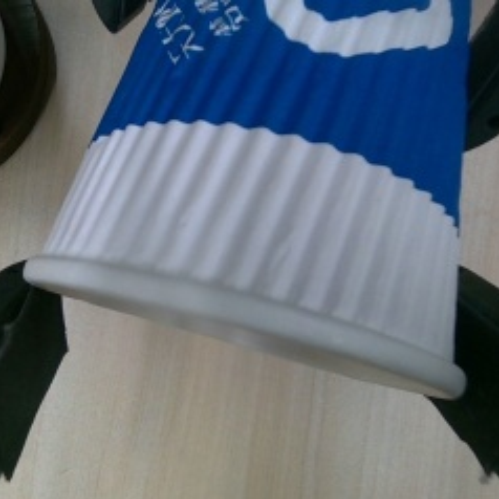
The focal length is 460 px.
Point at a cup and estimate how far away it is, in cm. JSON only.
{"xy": [261, 214], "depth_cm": 5.5}
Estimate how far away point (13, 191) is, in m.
0.179
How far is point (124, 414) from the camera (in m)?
0.178
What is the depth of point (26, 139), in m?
0.180
